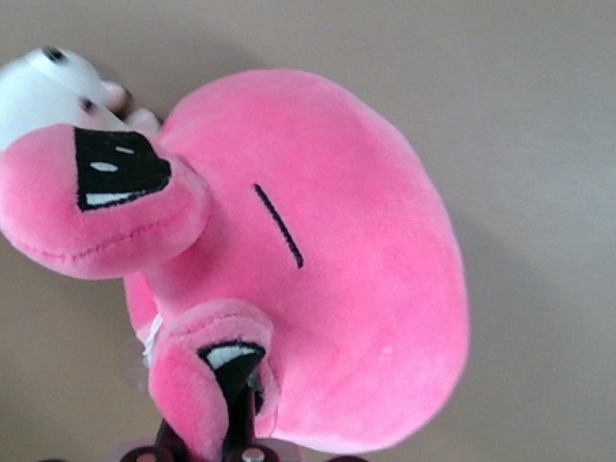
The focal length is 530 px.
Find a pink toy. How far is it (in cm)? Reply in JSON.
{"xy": [278, 226], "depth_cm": 17.0}
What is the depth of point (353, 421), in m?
0.17
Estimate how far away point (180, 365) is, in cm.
13.3
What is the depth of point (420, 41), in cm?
43.6
